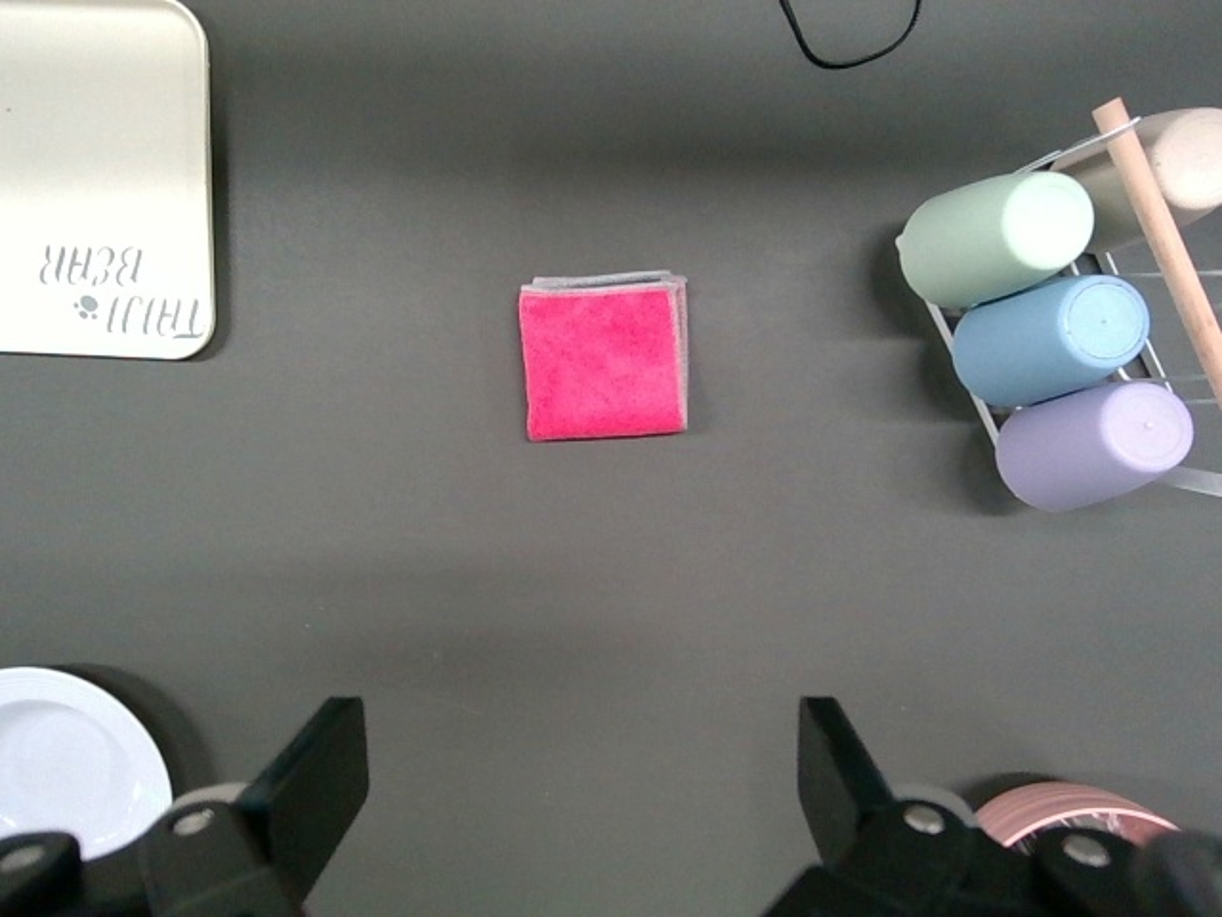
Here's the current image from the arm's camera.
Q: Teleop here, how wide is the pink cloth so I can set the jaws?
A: 122 millimeters.
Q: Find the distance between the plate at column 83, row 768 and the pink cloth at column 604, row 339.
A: 577 millimeters.
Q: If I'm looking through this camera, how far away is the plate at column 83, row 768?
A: 628 millimeters.
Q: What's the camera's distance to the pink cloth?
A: 553 millimeters.
